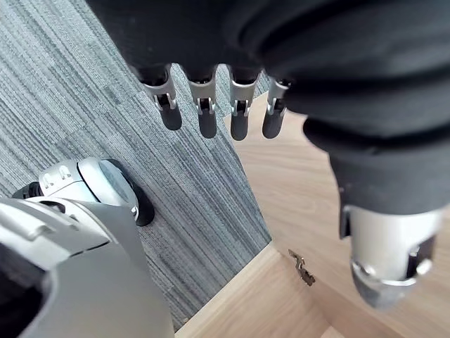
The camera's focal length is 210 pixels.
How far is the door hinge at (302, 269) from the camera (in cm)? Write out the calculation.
True size: about 10.4 cm
Opposite edges: (293, 251), (311, 285)
Apparent size = sqrt((311 - 293)^2 + (285 - 251)^2) = 38 px
Distance from the camera = focal length * true size / apparent size = 210 * 10.4 / 38 = 57.5 cm
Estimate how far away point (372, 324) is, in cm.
38.6
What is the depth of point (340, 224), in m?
0.065
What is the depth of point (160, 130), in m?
0.562
